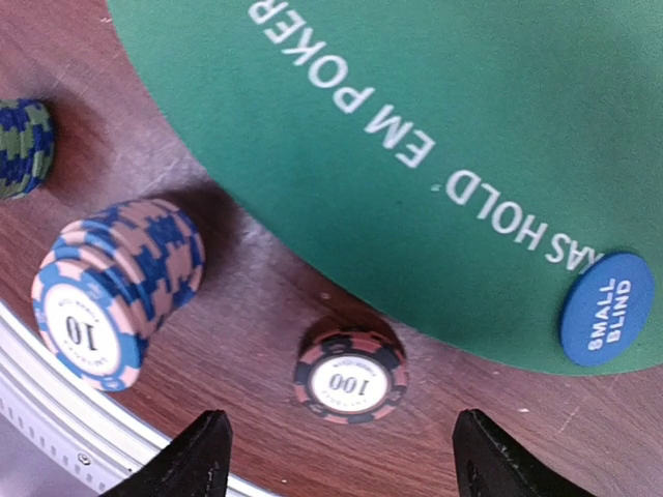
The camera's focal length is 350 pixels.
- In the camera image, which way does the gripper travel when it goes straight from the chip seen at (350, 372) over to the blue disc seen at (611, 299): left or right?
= right
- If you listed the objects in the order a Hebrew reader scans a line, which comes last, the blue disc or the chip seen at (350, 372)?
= the chip
